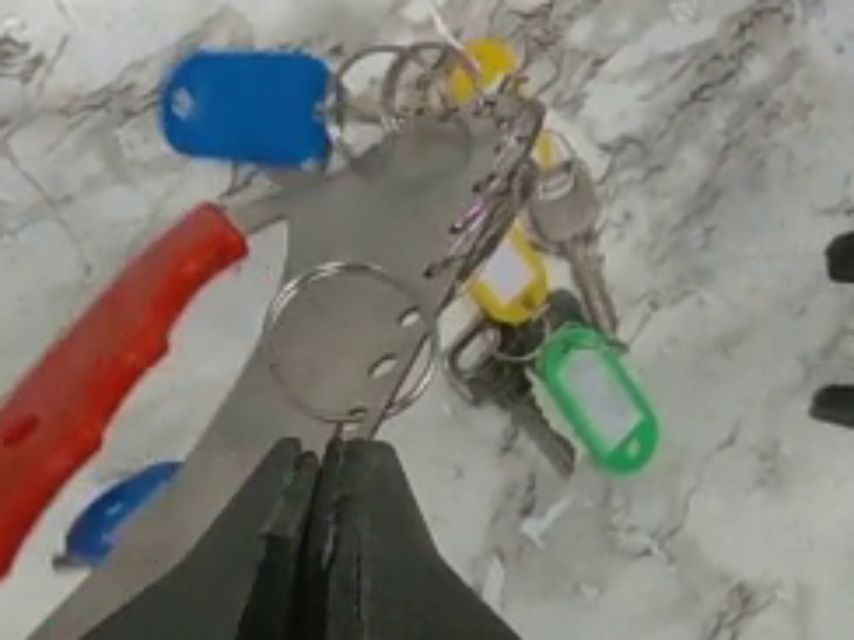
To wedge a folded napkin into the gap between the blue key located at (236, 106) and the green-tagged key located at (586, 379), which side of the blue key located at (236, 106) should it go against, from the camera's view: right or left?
right

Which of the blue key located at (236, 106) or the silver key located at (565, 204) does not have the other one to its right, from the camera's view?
the silver key

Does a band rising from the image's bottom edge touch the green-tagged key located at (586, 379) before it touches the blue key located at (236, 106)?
yes

